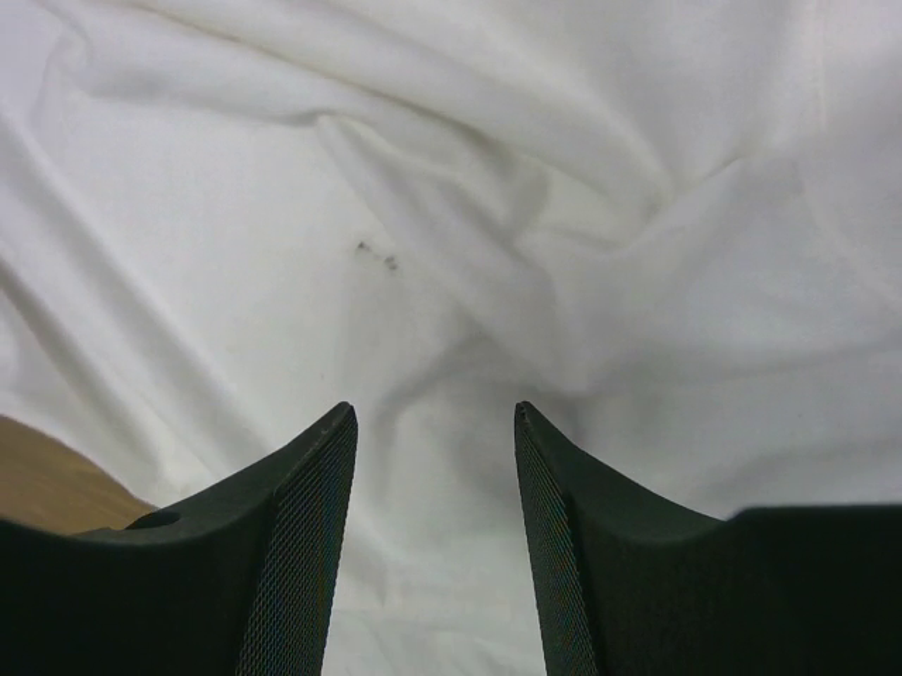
The left/right displacement of the white cloth at (430, 211) relative to the tool tip is 1 millimeter left.
The white cloth at (430, 211) appears at a camera distance of 173 millimeters.
